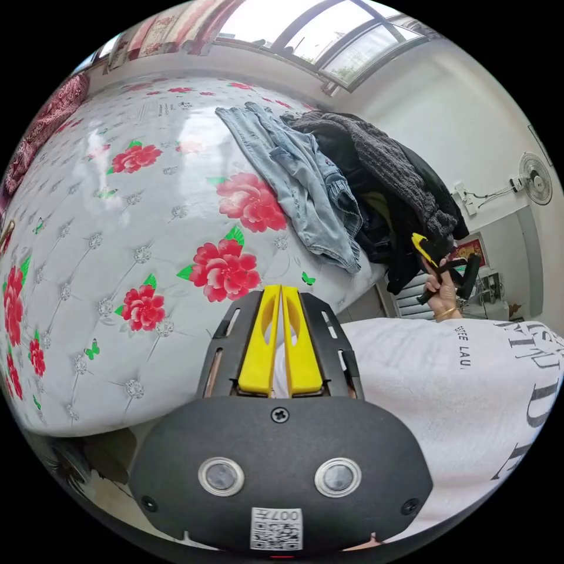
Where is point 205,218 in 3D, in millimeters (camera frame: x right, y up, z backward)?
(-157, 135, -292)

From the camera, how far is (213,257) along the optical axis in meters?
0.284

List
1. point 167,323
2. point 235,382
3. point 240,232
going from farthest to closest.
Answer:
point 240,232 > point 167,323 > point 235,382

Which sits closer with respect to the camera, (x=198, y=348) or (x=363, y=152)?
(x=198, y=348)

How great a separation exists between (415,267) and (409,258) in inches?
2.31

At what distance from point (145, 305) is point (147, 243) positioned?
111 mm

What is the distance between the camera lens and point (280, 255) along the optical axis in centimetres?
35.4

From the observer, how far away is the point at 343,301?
0.420 metres

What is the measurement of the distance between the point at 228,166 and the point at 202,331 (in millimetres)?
407

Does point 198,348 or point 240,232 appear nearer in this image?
point 198,348

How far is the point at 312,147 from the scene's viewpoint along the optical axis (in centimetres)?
47.4

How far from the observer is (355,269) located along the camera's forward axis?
1.401 ft

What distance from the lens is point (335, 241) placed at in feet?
1.294

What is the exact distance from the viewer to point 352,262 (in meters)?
0.409

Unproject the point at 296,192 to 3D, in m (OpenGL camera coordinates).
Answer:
(0.037, 0.263, -0.417)

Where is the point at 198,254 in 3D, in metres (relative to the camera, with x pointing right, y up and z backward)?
(-0.153, 0.057, -0.272)

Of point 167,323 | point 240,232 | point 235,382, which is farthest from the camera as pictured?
point 240,232

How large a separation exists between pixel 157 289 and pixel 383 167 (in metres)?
0.697

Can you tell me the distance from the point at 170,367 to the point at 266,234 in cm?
31.4

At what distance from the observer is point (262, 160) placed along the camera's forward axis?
41.6cm

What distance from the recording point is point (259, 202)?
0.365 metres

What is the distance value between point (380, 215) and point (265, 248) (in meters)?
0.449

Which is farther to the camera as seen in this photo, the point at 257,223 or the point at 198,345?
the point at 257,223
